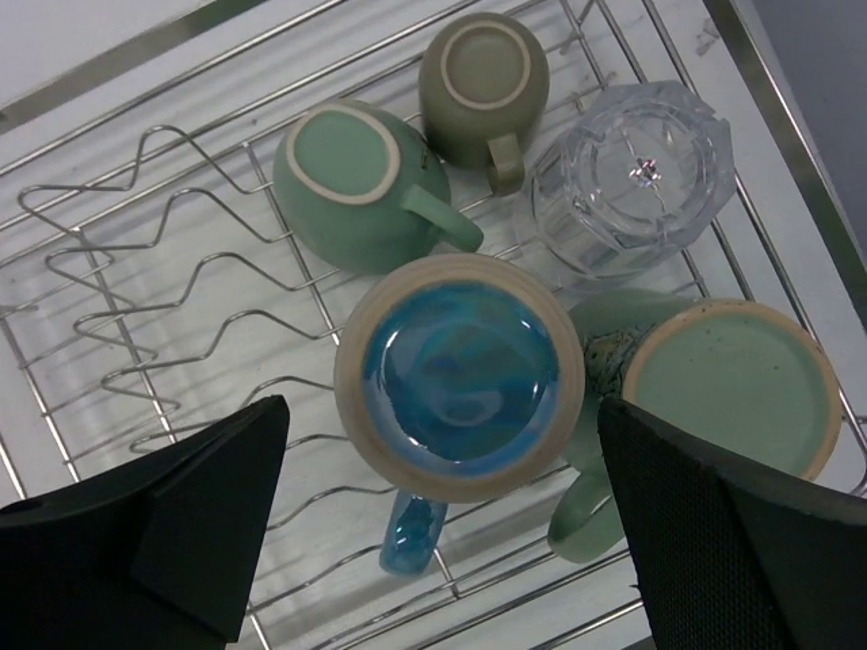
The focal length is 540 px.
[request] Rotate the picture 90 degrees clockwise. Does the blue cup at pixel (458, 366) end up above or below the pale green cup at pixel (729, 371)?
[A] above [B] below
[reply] [A]
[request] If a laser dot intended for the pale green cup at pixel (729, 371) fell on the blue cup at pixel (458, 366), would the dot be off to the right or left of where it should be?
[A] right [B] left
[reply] [B]
